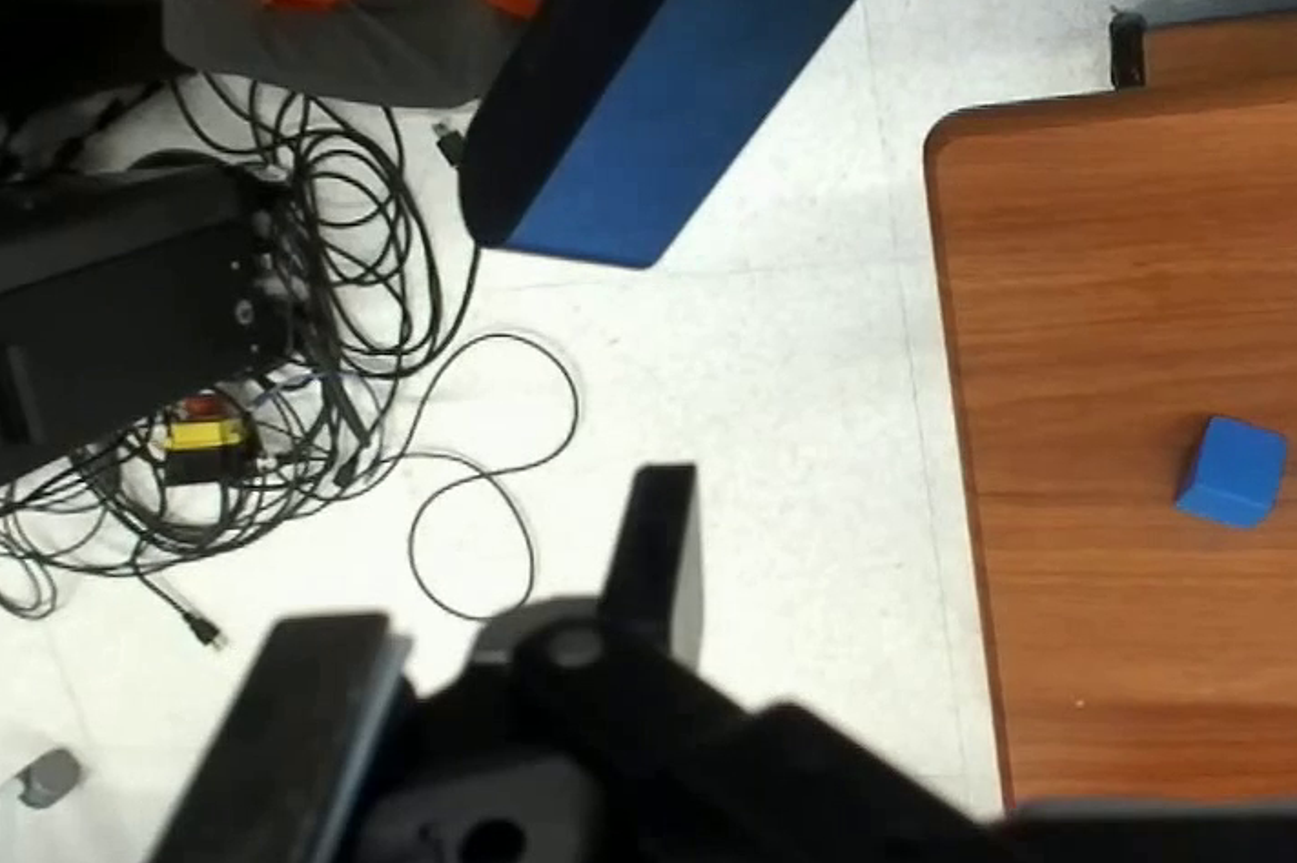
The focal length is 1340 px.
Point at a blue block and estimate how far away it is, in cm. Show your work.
Pixel: (1234, 477)
Opposite edges: (1218, 521), (1251, 425)
Apparent size = √((1251 − 1218)² + (521 − 425)²) = 102 px
Physical size ≈ 3.9 cm
Depth = focal length × physical size / apparent size = 1340 × 3.9 / 102 = 51.2 cm
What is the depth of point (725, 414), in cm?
150.4
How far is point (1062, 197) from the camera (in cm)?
50.2
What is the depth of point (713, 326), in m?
1.474
